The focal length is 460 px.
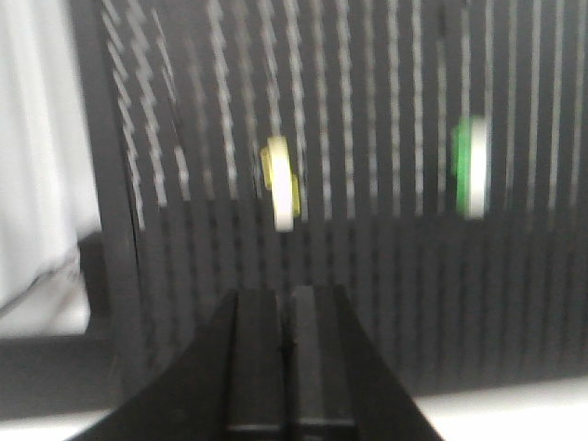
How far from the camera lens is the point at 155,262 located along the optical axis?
1.021 ft

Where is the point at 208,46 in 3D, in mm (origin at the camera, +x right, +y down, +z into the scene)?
(-54, -110, 287)

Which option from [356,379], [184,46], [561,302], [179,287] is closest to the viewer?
[356,379]

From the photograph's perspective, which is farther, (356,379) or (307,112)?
(307,112)

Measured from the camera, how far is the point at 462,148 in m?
0.314

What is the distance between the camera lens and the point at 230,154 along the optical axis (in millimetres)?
301

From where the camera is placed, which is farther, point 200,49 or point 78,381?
point 78,381

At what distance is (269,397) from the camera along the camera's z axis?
77mm

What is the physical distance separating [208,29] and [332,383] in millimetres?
260

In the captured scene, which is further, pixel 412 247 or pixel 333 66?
pixel 412 247

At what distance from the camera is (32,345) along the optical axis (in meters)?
0.346

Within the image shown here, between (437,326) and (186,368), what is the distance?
11.41 inches

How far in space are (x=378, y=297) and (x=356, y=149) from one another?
4.19 inches

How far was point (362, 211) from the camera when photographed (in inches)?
12.47

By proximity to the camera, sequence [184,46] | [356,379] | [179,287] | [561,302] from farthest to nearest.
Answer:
[561,302]
[179,287]
[184,46]
[356,379]

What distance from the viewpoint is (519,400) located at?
35.6cm

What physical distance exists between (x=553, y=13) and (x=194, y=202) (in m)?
0.269

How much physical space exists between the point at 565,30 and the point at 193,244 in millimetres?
288

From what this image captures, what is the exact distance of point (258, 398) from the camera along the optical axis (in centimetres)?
7.7

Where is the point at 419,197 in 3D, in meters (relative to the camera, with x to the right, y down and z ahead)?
(0.086, -0.016, 0.318)

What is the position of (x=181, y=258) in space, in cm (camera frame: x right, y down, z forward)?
(-7.6, 2.6, 31.2)

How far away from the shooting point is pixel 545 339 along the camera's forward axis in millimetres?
350

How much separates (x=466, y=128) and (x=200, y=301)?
217 millimetres
